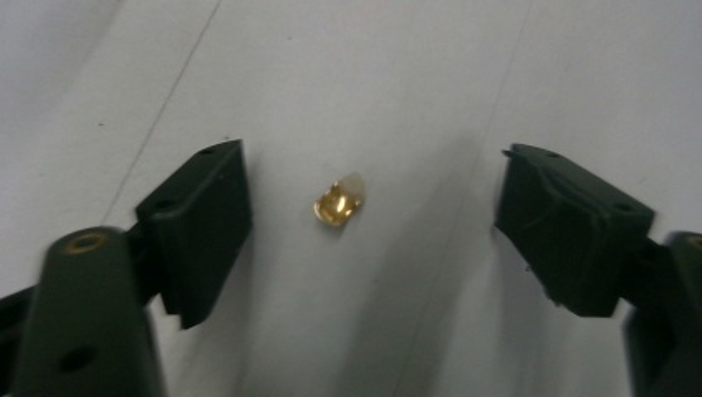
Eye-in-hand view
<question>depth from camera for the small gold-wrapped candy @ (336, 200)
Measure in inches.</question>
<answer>3.9 in.</answer>
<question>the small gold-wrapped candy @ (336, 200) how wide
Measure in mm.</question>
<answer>10 mm.</answer>
